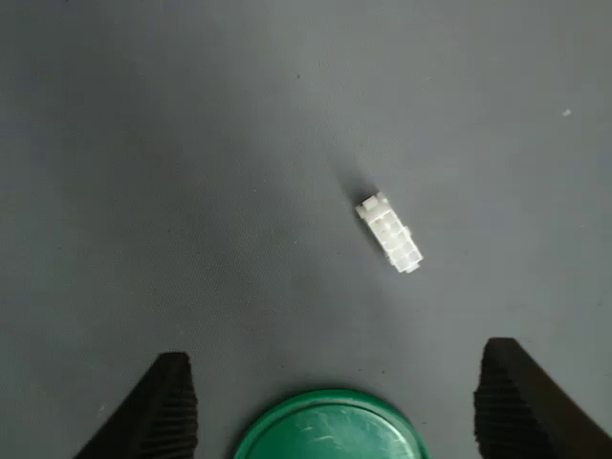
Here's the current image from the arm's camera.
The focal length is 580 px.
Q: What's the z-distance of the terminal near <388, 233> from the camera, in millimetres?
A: 202 millimetres
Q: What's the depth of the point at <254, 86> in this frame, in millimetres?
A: 210 millimetres
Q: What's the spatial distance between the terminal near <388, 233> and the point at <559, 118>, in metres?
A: 0.078 metres
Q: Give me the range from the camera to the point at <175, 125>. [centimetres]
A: 21.2 centimetres
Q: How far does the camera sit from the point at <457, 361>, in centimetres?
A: 23.8 centimetres
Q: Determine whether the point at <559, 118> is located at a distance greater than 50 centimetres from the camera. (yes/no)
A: No
